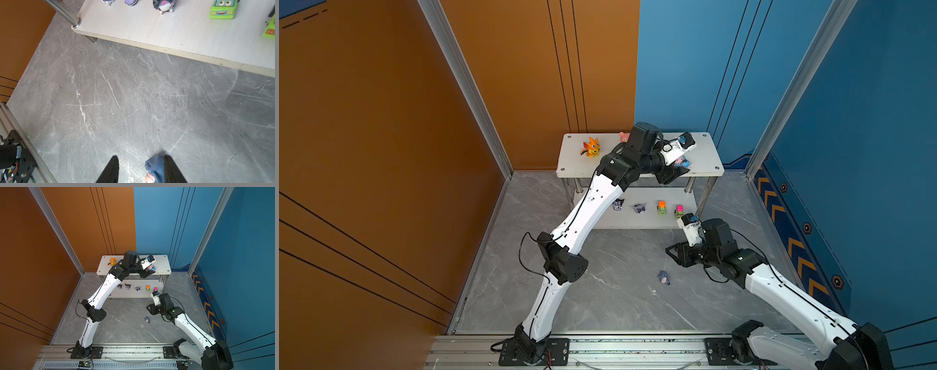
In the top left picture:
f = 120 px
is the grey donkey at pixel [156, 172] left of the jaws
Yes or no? no
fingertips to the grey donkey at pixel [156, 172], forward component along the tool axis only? roughly 5.6 centimetres
